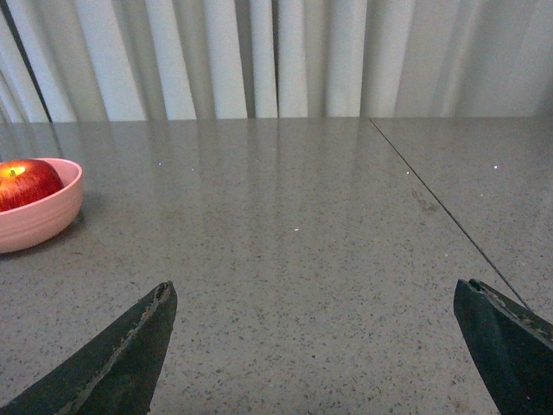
> Relative to the camera, is the point at 422,337 nearer than the point at 467,132?
yes
> Which one is closer to the lens, the point at 77,355 or the point at 202,57, in this image?
the point at 77,355
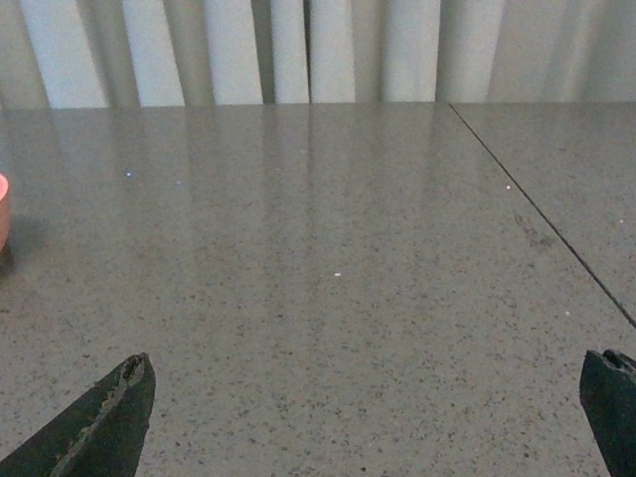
> Relative to the camera, is the point at 366,225 nearer than the point at 238,95?
yes
> Which one is closer to the lens, the point at 131,114 or the point at 583,449, in this image?
the point at 583,449
